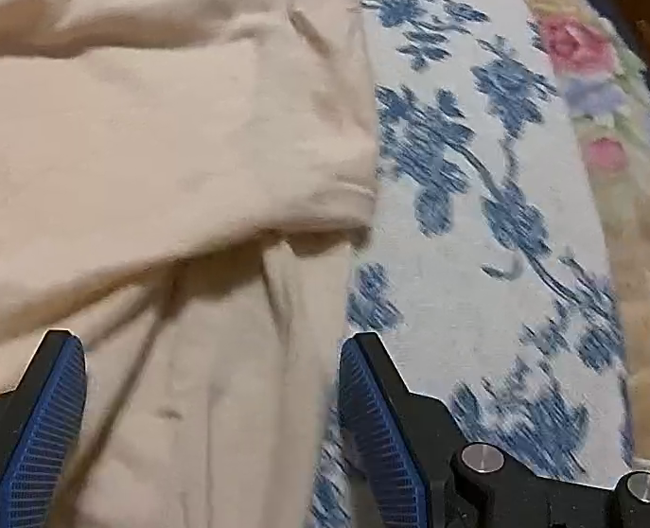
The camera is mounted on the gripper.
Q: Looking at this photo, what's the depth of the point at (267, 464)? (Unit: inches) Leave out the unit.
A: 4.7
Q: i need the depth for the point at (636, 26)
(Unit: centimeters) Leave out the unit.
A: 137.0
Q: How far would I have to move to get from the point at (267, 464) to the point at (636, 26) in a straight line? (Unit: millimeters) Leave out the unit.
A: 1677
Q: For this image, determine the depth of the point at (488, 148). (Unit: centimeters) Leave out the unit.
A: 17.5
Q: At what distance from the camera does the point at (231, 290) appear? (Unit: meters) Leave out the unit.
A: 0.140
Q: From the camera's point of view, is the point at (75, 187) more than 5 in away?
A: Yes.
